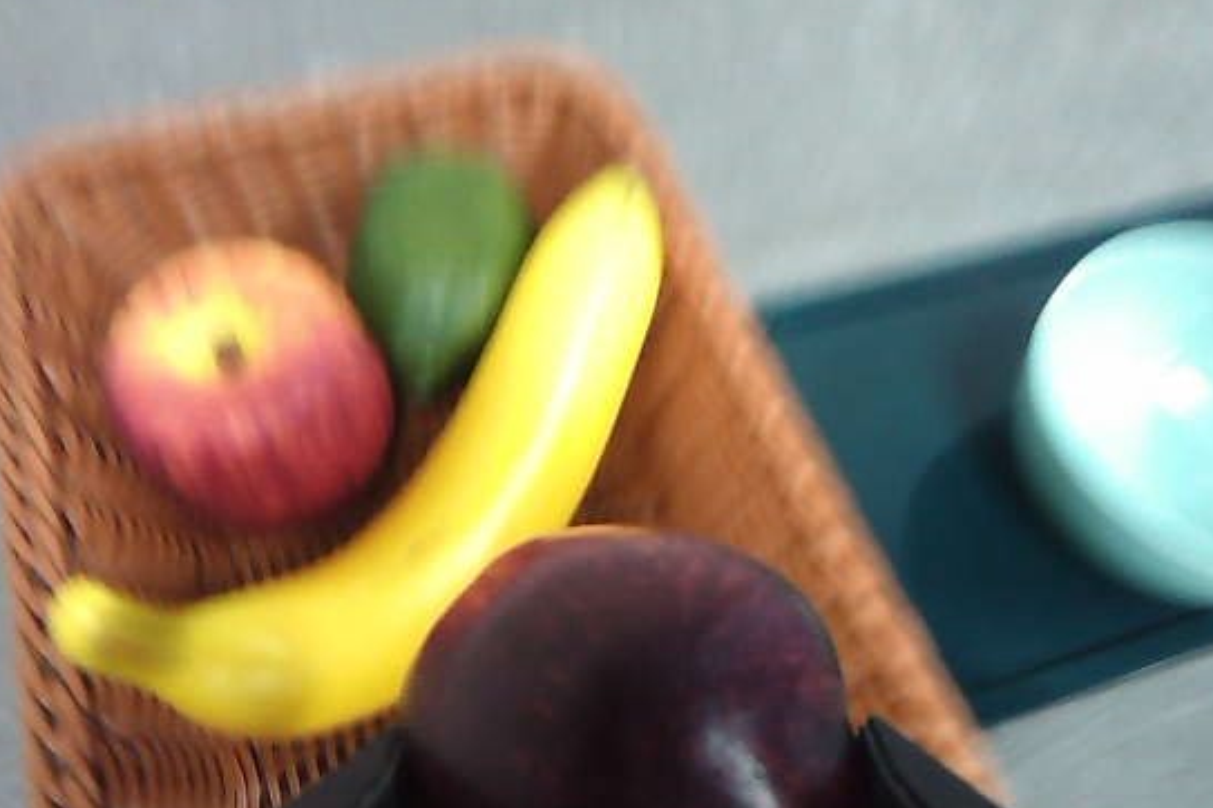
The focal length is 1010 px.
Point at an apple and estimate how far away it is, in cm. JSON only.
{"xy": [244, 373], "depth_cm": 25.3}
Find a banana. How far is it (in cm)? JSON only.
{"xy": [307, 652], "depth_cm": 23.5}
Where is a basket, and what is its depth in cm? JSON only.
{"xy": [139, 797], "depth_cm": 22.8}
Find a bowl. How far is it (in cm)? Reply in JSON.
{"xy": [1176, 398], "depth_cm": 36.0}
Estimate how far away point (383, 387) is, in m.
0.275
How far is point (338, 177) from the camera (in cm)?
32.0
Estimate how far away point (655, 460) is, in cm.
31.4
